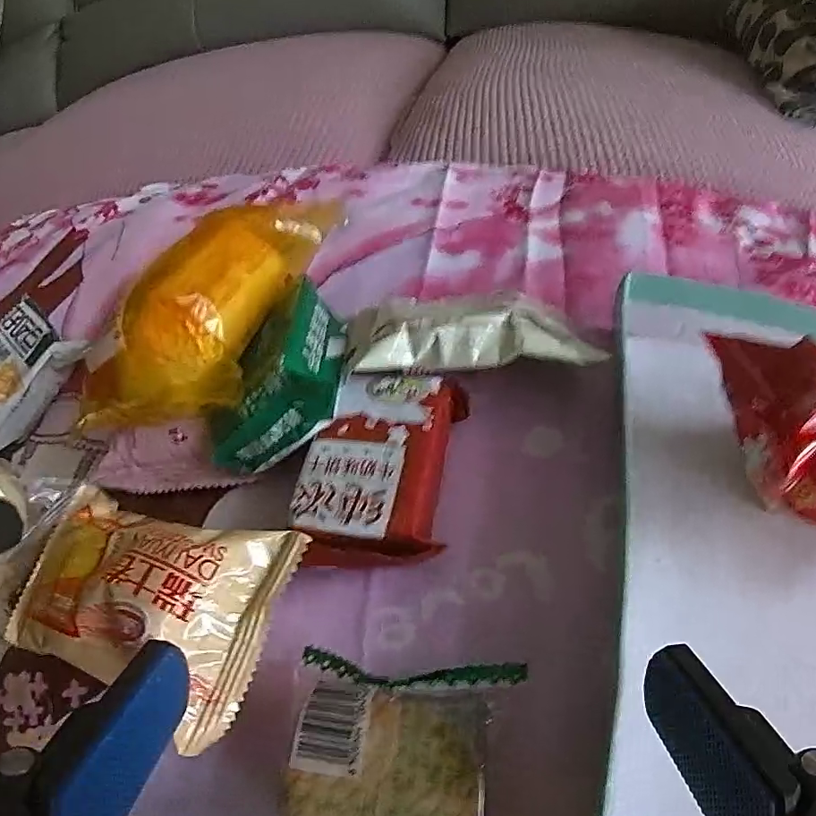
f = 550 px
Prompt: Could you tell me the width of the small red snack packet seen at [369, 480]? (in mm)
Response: 42 millimeters

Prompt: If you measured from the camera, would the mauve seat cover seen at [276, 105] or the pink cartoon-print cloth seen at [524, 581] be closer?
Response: the pink cartoon-print cloth

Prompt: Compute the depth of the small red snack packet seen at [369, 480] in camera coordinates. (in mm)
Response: 160 millimeters

